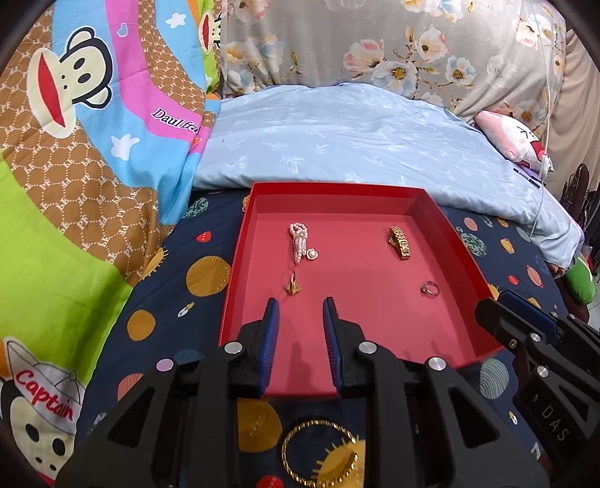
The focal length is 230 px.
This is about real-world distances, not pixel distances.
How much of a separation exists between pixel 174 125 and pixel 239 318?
15.92 inches

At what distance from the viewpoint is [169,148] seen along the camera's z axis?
0.32m

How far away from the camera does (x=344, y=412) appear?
14.3cm

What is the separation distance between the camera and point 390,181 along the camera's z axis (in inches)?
13.01

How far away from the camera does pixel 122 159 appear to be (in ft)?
0.90

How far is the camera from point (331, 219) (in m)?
0.31

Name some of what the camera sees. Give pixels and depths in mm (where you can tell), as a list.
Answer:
- gold watch (398, 242): 267 mm
- colourful monkey blanket (75, 149)
- light blue duvet (356, 146): 422 mm
- red tray (234, 296): 183 mm
- gold bangle (321, 452)
- gold ring (293, 285)

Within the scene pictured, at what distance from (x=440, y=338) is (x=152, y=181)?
1.311 feet

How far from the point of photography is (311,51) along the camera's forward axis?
74.5 centimetres

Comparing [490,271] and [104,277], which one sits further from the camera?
[490,271]

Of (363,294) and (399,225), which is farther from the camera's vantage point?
(399,225)

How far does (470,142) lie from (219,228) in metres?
0.94

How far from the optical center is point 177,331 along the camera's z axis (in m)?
0.19

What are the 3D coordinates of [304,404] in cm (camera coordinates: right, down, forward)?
(0.4, 12.5, 14.9)

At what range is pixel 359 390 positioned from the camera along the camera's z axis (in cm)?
6.4

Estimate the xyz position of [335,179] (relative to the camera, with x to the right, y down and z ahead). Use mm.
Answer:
(51, -94, 326)

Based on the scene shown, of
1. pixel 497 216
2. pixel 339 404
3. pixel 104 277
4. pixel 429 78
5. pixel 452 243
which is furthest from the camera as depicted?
pixel 429 78

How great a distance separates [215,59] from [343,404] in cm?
101.3
